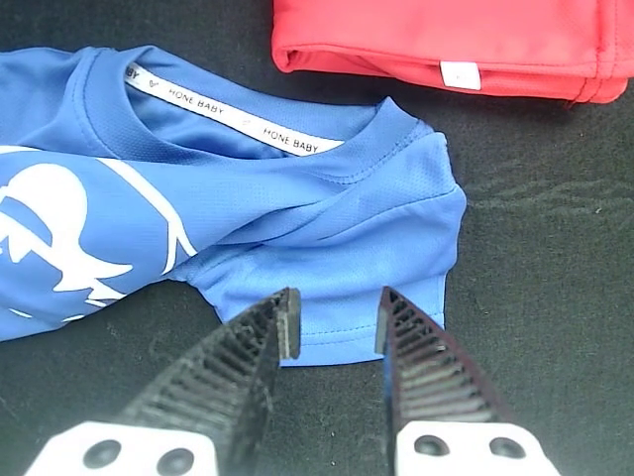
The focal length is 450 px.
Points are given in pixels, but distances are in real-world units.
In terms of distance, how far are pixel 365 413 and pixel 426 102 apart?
0.534 feet

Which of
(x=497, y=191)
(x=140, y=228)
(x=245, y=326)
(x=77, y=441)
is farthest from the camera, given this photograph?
(x=497, y=191)

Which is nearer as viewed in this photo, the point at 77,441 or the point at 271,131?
the point at 77,441

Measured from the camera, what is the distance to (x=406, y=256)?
198 mm

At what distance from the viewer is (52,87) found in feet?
0.66

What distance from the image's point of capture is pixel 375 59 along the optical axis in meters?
0.19

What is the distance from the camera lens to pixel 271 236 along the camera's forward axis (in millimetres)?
191

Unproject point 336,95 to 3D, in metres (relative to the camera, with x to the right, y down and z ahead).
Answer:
(0.012, -0.068, 0.224)

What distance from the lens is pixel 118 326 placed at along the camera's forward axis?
23.6 cm

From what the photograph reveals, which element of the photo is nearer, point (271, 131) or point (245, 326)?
point (245, 326)

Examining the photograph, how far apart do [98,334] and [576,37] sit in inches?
10.53

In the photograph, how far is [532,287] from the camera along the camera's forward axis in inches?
9.20

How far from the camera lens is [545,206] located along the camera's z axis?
0.752 ft

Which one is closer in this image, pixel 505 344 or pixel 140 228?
pixel 140 228

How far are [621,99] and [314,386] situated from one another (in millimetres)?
212

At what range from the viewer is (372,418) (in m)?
0.24

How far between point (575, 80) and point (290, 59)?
12.6 cm

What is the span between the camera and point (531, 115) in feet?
0.74

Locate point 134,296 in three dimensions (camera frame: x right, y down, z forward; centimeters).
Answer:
(-9.2, 3.3, 23.5)

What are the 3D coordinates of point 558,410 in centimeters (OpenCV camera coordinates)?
(13.2, 9.5, 24.1)

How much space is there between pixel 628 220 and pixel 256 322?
0.21 meters

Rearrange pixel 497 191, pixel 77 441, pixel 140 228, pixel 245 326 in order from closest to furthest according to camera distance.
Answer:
pixel 77 441
pixel 245 326
pixel 140 228
pixel 497 191
